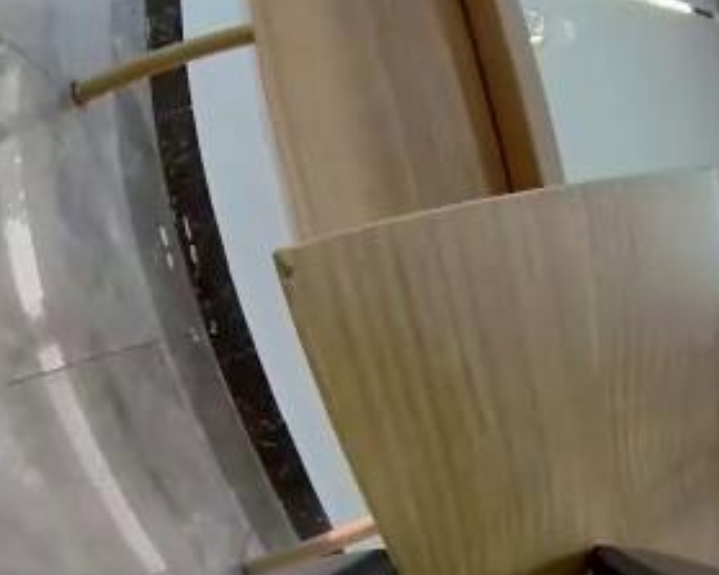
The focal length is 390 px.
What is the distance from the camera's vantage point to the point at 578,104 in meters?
1.349

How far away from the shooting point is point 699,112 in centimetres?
139.3

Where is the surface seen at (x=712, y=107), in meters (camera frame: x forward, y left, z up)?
(1.403, -1.668, 1.039)

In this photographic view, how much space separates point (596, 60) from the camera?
136.0cm

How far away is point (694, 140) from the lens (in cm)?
139.0

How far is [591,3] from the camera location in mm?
1364

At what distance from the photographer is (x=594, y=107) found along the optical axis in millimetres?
1353

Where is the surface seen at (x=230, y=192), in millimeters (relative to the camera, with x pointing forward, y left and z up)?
(1216, 383, 280)

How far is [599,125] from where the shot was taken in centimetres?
135.2

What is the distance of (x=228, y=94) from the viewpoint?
1228 millimetres

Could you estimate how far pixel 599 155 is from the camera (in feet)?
4.428
